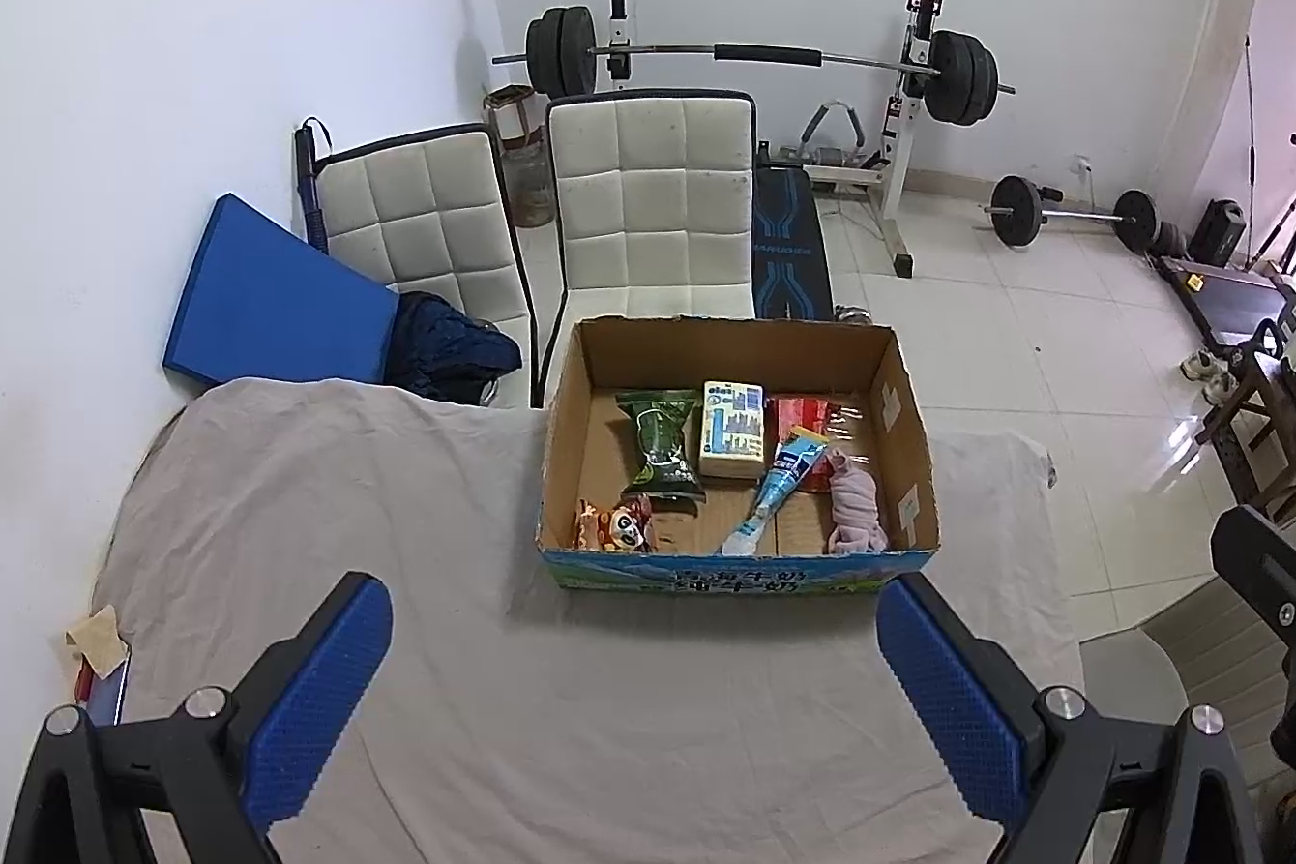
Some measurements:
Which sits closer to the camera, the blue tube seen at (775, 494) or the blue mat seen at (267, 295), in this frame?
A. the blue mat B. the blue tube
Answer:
B
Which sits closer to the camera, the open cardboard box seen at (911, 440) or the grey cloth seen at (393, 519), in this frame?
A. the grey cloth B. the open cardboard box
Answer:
B
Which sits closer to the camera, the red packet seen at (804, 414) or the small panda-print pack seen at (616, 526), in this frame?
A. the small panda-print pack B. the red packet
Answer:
A
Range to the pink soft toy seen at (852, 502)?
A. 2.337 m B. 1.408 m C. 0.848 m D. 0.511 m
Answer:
D
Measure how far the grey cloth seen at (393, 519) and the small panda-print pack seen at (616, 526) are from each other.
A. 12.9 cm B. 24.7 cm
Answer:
B
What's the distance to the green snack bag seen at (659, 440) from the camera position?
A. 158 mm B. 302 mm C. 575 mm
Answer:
C
